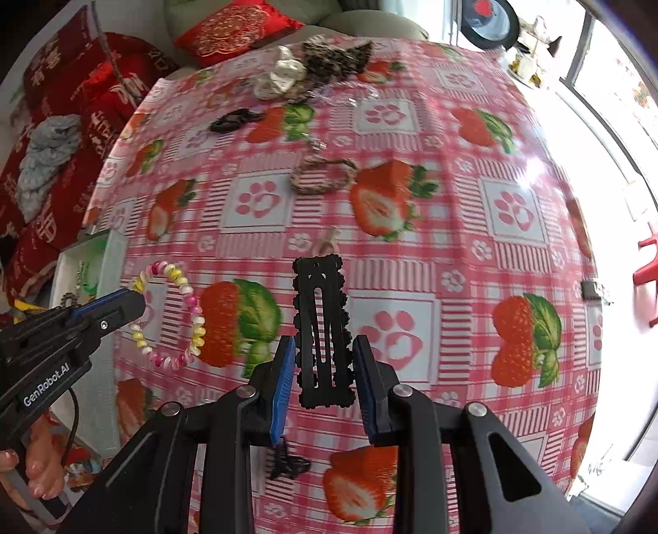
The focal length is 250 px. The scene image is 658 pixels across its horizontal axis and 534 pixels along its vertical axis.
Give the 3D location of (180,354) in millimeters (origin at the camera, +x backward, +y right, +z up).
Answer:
(-205, -133, -70)

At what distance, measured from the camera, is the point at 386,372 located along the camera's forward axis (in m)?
0.09

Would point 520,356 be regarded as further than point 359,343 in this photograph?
Yes

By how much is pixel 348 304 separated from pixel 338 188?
0.11 metres

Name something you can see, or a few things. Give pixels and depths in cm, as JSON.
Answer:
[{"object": "black clip", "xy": [323, 328], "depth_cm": 13.2}]

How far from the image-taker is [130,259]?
0.25 m

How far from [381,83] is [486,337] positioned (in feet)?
1.09

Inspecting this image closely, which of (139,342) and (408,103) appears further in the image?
(408,103)

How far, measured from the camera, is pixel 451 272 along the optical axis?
0.18 metres

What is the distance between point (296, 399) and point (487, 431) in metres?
0.15

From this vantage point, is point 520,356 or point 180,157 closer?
point 520,356

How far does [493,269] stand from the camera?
176 millimetres

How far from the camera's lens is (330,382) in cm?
11.8

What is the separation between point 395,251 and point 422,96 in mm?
230

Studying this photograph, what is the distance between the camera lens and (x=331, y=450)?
0.16 m

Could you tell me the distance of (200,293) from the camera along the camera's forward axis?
217 mm

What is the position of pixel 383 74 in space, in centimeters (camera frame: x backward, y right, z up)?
(-26.9, 8.9, 30.0)

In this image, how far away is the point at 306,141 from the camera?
0.25 metres
